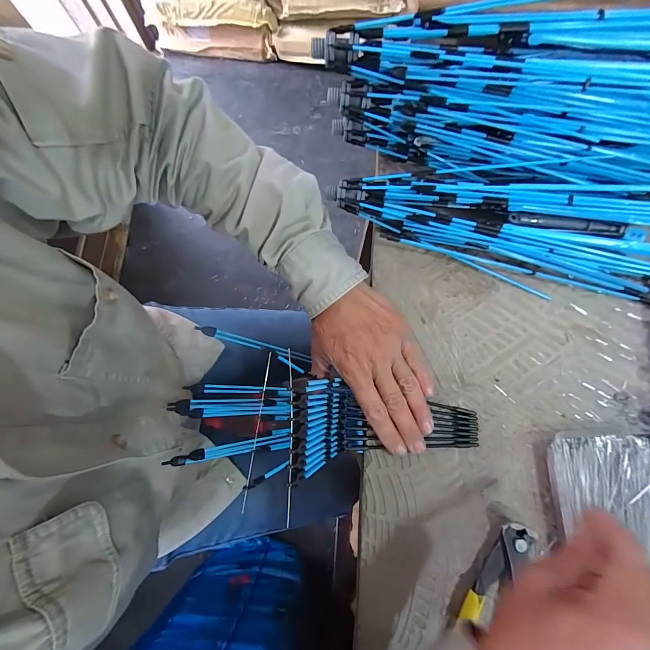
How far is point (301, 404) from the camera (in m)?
0.29
